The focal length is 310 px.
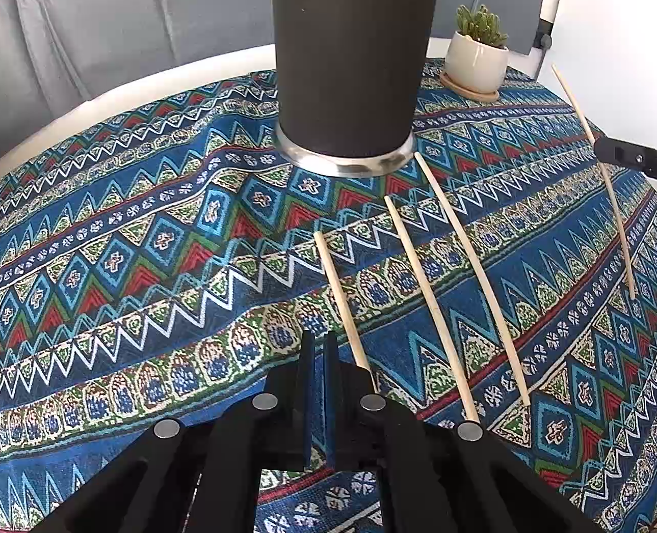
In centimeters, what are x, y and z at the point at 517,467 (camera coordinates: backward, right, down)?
(-5.2, 4.5, 4.7)

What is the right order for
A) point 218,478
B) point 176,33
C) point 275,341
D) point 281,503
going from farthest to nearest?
point 176,33 → point 275,341 → point 281,503 → point 218,478

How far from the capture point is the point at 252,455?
0.061 m

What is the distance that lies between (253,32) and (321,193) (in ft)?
1.104

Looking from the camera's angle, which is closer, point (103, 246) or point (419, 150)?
point (103, 246)

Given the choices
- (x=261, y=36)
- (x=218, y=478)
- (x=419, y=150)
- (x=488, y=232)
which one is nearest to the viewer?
(x=218, y=478)

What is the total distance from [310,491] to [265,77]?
0.380 m

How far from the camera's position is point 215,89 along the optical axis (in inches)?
11.27

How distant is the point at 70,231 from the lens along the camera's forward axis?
17.8 cm

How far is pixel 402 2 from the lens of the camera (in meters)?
0.121

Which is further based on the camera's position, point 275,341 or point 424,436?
point 275,341

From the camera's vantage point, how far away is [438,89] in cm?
31.5

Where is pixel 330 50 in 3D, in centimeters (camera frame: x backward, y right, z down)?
(-14.8, 0.2, -12.2)

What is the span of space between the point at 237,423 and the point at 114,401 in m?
0.102

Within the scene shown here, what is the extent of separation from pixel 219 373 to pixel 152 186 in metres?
0.154

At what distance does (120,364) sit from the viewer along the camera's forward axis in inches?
5.17

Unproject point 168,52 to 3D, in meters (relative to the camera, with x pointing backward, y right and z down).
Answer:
(-0.318, -0.219, -0.297)

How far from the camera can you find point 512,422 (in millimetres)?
123

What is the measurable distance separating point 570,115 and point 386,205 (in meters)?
0.439

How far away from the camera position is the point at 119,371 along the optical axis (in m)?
0.128

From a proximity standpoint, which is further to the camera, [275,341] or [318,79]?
[318,79]

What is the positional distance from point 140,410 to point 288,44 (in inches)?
8.65

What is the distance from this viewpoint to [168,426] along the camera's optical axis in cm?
6.5
